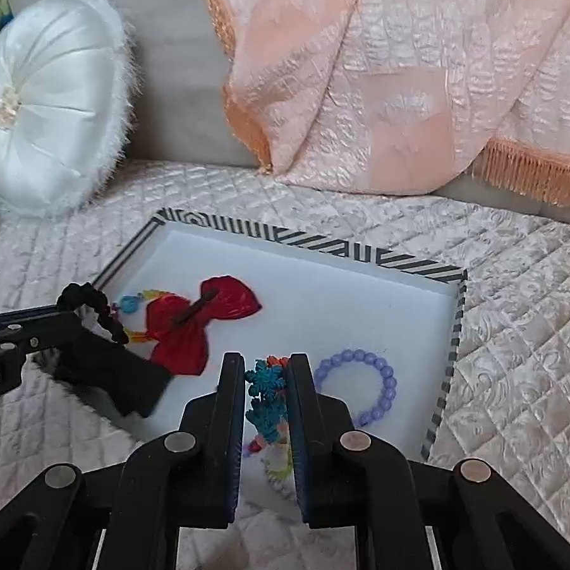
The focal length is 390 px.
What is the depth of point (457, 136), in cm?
33.5
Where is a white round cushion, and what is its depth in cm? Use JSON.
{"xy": [58, 71], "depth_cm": 44.5}
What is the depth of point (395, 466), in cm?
6.8
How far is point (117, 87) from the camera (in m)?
0.473
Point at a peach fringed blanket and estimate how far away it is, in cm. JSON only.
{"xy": [529, 2], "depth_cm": 23.0}
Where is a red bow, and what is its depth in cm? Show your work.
Location: (177, 321)
Edge pixels: (153, 361), (232, 276)
Span in the image = sqrt((232 - 153)^2 + (361 - 276)^2) = 116 px
Physical span ≈ 10.6 cm
Distance = focal length * physical span / span in the image = 390 * 10.6 / 116 = 35.6 cm
